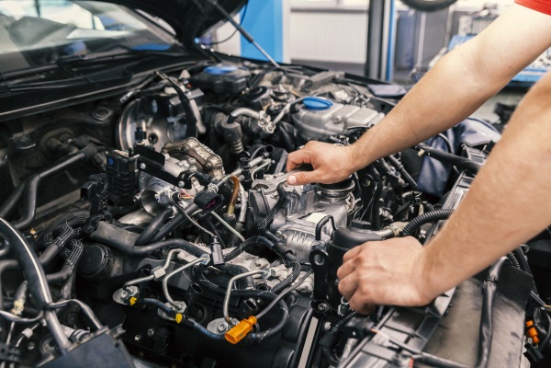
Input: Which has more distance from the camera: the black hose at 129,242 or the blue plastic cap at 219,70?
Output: The blue plastic cap
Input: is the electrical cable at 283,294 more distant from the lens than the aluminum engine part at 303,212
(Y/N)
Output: N
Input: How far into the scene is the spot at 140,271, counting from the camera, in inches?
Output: Approx. 50.8 inches
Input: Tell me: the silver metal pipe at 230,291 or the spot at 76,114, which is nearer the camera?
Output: The silver metal pipe at 230,291
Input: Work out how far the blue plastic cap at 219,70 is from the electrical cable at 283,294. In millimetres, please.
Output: Approx. 828 millimetres
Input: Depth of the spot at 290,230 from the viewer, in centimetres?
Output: Approx. 135.3 centimetres
